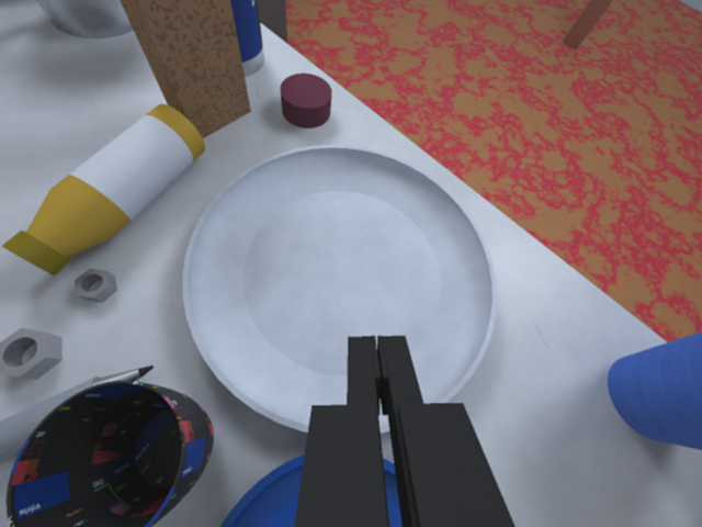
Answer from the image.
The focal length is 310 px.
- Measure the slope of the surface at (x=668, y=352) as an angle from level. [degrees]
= 82
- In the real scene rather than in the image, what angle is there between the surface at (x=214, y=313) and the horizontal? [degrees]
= 25
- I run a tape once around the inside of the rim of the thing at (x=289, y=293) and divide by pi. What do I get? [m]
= 0.215
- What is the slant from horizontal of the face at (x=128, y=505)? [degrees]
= 81
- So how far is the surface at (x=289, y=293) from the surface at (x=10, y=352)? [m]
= 0.164
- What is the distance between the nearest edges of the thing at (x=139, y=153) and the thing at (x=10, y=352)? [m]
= 0.034
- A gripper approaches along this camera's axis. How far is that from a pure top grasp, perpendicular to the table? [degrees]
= 26
